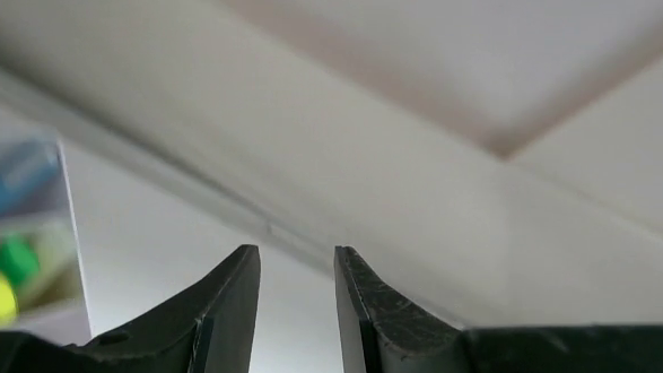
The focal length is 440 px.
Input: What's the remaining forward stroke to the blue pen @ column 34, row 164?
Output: Around 11 centimeters forward.
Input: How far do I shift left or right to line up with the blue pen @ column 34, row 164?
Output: 16 centimeters to the left, roughly.
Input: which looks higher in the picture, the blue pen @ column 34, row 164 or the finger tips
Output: In the picture, the blue pen @ column 34, row 164 appears higher than the finger tips.
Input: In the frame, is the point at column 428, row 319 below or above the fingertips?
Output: In the frame, the point at column 428, row 319 is below the fingertips.
